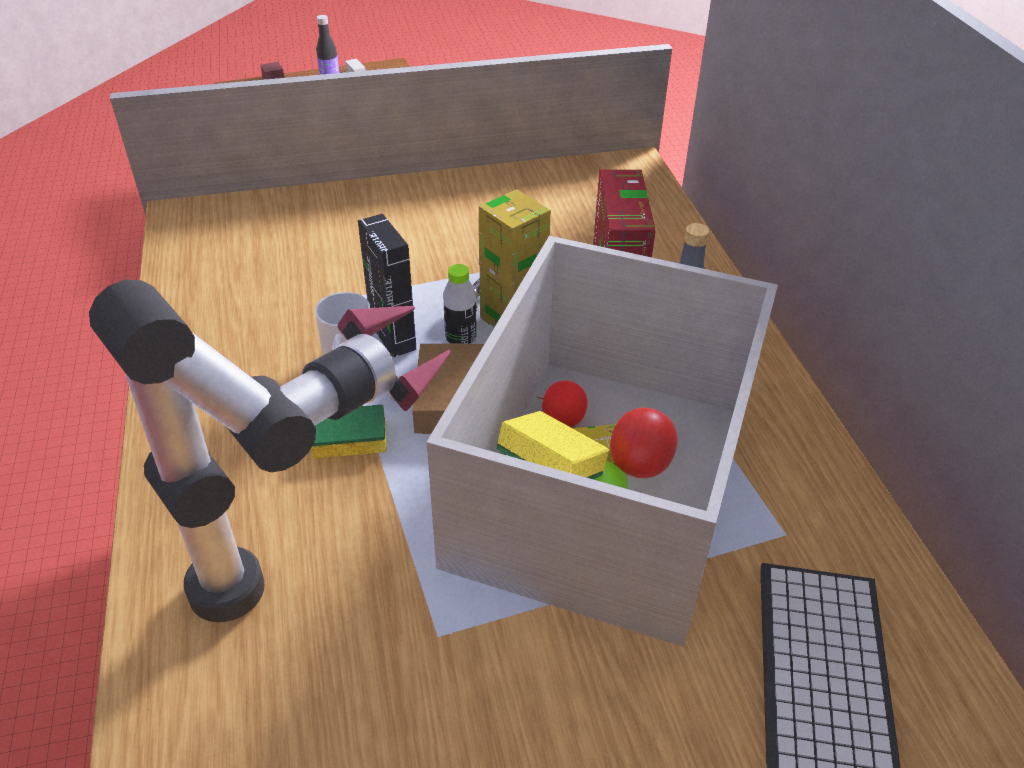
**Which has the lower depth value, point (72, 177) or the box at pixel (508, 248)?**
The box at pixel (508, 248).

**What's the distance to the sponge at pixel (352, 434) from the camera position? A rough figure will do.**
Around 1.2 m.

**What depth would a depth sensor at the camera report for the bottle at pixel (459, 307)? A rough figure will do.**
Around 1.3 m.

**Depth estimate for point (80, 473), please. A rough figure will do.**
Around 2.4 m.

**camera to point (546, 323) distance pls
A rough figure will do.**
Around 1.3 m.

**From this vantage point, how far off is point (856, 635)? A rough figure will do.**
Around 1.0 m.

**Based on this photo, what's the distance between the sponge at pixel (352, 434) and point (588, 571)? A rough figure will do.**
Around 0.4 m.

